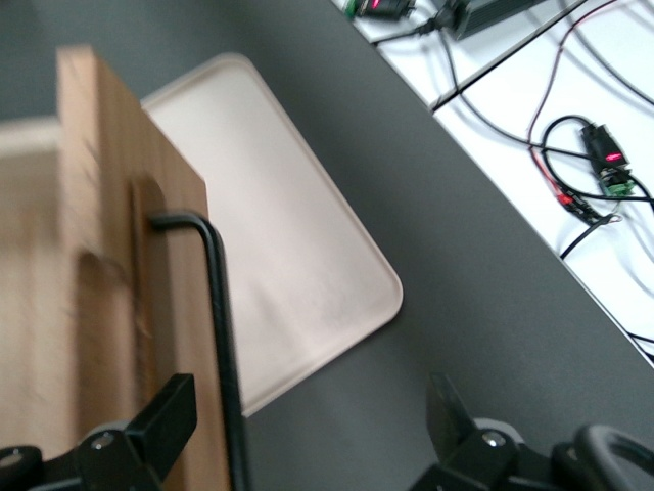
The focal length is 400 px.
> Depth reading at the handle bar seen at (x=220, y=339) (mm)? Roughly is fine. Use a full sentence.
From where the picture was taken, the handle bar seen at (x=220, y=339) is about 176 mm away.
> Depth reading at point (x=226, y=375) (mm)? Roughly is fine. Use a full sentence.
From where the picture was taken, point (x=226, y=375) is about 172 mm away.
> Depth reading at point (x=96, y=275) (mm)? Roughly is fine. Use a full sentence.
From where the picture was taken, point (x=96, y=275) is about 163 mm away.
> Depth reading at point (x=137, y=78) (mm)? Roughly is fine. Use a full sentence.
From where the picture was taken, point (x=137, y=78) is about 520 mm away.
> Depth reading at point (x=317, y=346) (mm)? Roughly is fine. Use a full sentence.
From where the picture was taken, point (x=317, y=346) is about 438 mm away.
